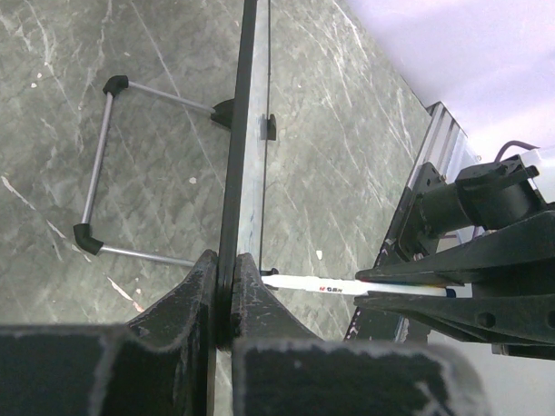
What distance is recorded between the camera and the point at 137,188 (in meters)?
0.312

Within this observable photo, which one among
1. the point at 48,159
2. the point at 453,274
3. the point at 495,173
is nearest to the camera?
the point at 453,274

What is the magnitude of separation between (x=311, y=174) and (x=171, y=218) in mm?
192

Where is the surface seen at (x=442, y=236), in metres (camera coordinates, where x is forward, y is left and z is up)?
(0.569, -0.230, -0.040)

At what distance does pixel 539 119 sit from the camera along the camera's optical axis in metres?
0.716

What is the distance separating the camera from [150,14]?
0.381 m

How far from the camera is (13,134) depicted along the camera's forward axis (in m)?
0.264

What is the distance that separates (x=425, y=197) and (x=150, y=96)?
1.329 feet

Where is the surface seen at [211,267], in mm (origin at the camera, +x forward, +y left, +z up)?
(121, 21, -19)

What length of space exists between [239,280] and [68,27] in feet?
1.042

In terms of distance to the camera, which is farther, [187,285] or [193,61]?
[193,61]

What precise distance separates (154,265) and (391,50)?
0.613 m

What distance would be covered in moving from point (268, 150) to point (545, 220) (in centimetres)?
27.5

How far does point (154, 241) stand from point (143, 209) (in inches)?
1.09

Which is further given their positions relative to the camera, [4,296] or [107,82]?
[107,82]

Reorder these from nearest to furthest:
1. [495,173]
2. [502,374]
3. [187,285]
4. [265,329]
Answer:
1. [265,329]
2. [187,285]
3. [495,173]
4. [502,374]

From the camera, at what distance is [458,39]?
26.51 inches

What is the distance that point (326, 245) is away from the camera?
0.436 meters

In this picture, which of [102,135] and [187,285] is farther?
[102,135]

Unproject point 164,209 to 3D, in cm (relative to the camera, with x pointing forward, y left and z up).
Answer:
(32.3, 9.5, -0.1)

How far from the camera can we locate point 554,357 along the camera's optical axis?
0.212 metres

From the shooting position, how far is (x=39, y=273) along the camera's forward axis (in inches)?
9.72

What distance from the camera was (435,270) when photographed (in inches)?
9.13
